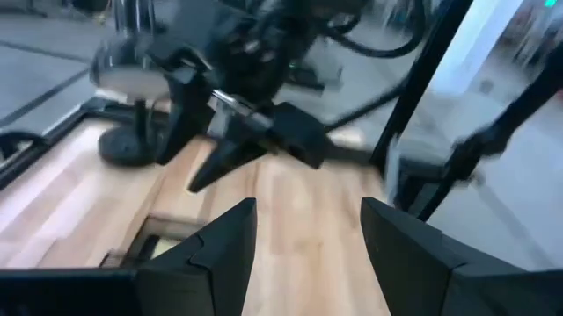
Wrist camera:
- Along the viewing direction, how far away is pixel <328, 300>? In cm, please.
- 43.8 centimeters.
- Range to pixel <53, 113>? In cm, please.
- 214.1 centimeters.
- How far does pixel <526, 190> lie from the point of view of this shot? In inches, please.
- 104.4 inches.
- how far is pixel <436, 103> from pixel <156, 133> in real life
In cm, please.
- 378.4 centimeters.
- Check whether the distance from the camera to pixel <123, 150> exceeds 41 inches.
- No.
